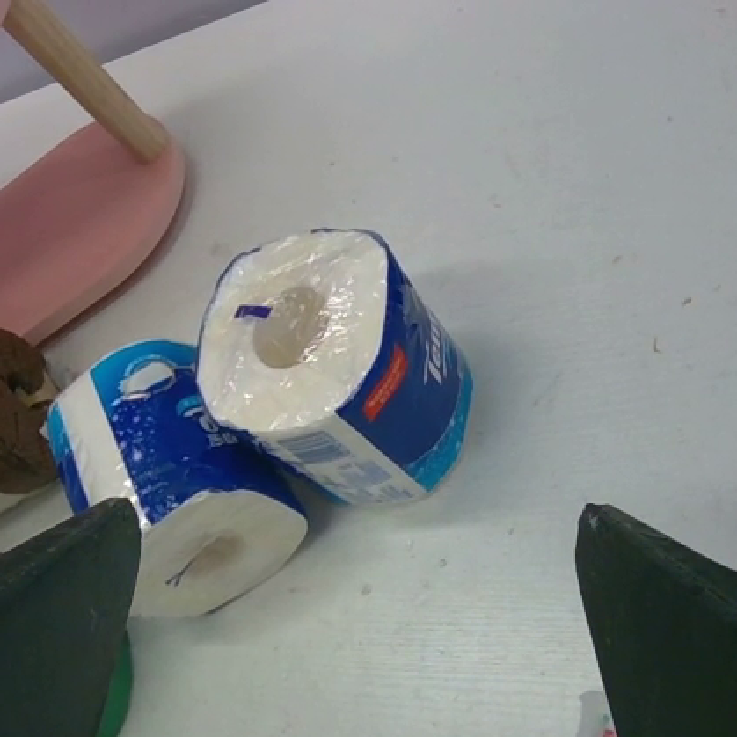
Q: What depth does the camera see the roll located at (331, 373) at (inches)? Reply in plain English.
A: The roll located at (331, 373) appears at a camera distance of 12.7 in.
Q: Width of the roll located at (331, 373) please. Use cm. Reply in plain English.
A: The roll located at (331, 373) has a width of 9.9 cm.
